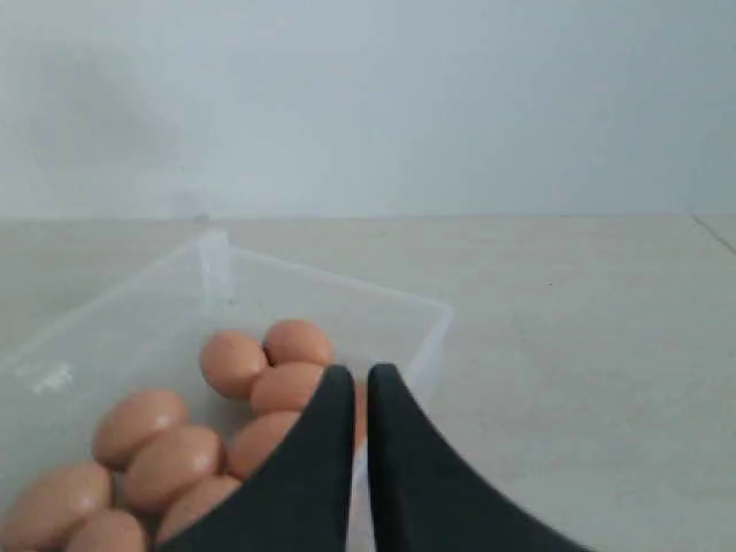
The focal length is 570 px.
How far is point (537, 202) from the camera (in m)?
0.692
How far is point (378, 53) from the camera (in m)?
0.616
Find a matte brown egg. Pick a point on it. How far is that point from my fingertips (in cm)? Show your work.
Where the fingertips would meet: at (363, 402), depth ≈ 12.0 cm
Matte brown egg: at (292, 339), depth ≈ 39.9 cm
Ahead = object depth − fingertip depth = 39.9 − 12.0 = 27.9 cm
Right of the fingertips ≈ -5.1 cm
Down from the fingertips ≈ 3.0 cm
Total distance = √(ahead² + right² + down²) = √(27.9² + (-5.1)² + 3.0²) = 28.5 cm
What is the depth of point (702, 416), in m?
0.390
